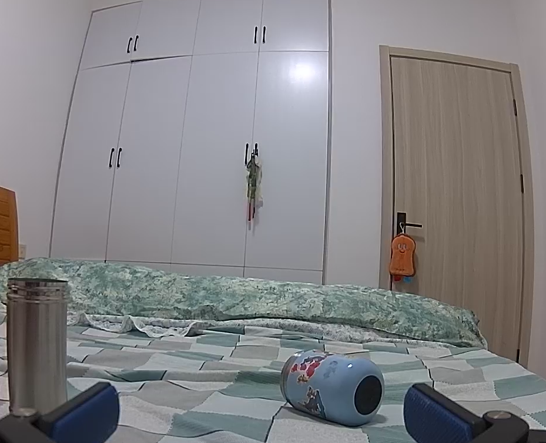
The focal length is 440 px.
As for the spot at column 54, row 401 and the spot at column 387, row 240, the farther away is the spot at column 387, row 240.
The image puts the spot at column 269, row 184 at a depth of eight feet.
The distance between the lens and the spot at column 531, row 66 is seven feet.
